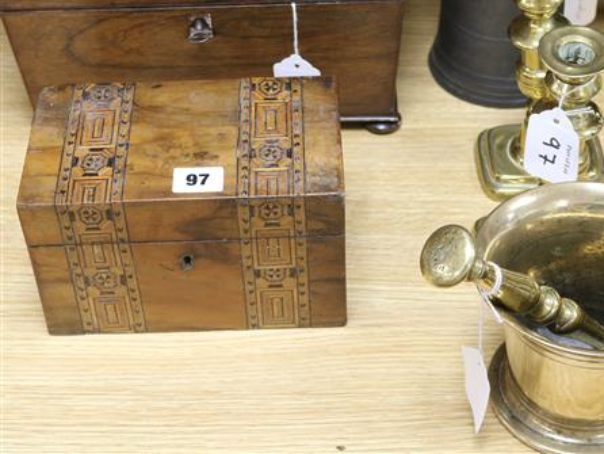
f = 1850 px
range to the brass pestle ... 107.9 centimeters
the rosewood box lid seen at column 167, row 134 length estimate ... 20.0 centimeters
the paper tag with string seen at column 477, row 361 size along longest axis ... 10.3 centimeters
